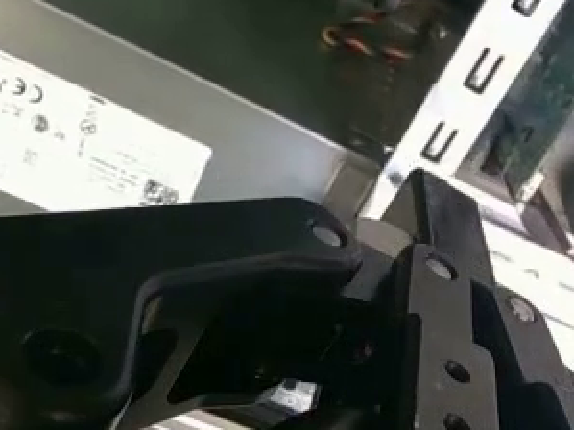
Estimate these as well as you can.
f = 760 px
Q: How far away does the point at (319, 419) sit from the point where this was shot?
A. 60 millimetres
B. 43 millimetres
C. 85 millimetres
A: C
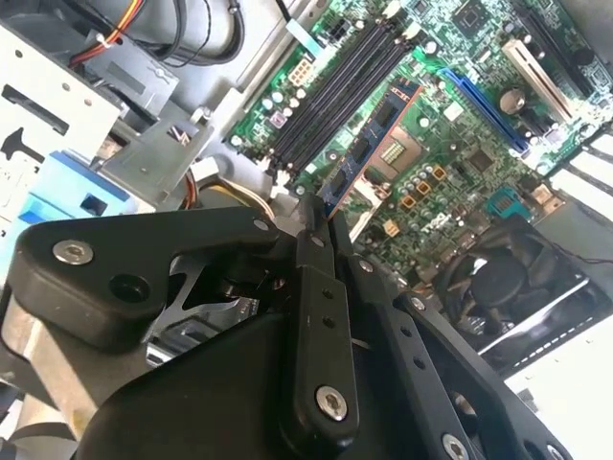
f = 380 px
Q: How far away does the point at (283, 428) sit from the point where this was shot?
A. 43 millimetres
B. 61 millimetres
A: B
